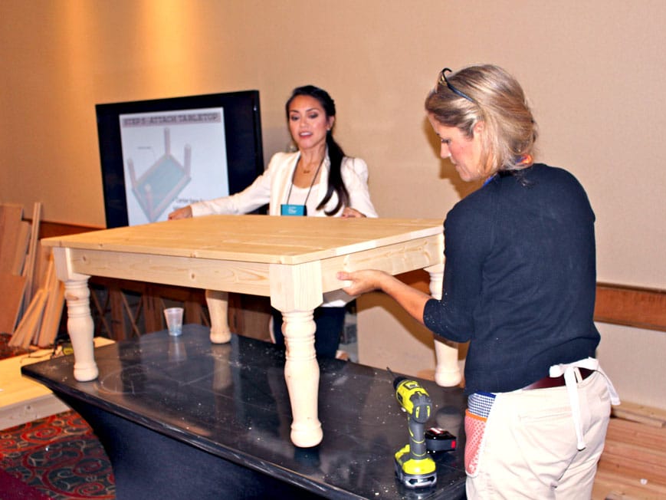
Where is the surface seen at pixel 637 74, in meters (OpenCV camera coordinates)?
(1.14, -0.66, 2.64)

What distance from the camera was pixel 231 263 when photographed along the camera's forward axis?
1845 mm

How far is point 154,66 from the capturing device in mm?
4812

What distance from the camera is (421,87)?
336cm

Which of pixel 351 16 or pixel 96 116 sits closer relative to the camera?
pixel 351 16

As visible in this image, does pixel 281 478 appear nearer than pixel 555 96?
Yes

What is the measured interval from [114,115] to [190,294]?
131 centimetres

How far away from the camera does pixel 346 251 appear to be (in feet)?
5.84

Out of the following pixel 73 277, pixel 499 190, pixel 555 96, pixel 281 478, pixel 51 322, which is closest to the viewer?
pixel 499 190

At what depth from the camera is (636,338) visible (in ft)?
9.13

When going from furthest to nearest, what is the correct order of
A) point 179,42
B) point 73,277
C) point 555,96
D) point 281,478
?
point 179,42, point 555,96, point 73,277, point 281,478

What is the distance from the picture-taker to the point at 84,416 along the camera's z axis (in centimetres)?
269

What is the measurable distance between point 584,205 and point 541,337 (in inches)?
11.6

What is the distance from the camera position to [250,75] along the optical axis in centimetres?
416

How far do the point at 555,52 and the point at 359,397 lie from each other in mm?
1634

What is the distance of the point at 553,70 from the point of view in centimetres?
286

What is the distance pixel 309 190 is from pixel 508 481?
5.89 ft

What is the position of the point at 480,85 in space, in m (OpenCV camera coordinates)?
(0.30, -0.34, 1.44)

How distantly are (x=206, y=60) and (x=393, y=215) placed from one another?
1708mm

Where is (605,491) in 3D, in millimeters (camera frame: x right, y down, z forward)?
(935, 829, 2422)

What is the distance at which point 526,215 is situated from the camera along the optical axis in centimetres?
141

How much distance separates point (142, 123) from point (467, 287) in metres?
3.58

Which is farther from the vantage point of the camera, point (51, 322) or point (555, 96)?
point (51, 322)
